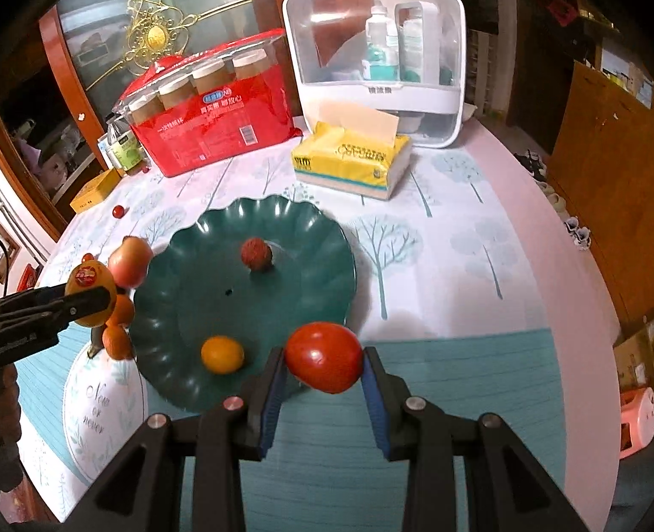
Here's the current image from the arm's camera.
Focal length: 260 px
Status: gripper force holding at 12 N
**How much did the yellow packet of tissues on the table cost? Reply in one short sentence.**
I can't tell its price from the photo.

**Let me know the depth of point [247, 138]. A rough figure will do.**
approximately 415 millimetres

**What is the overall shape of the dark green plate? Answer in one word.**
Round

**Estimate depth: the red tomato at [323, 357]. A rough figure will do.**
approximately 101 millimetres

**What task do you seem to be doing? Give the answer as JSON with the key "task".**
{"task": "moving fruit or vegetables onto or off a plate"}

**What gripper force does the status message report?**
12 N

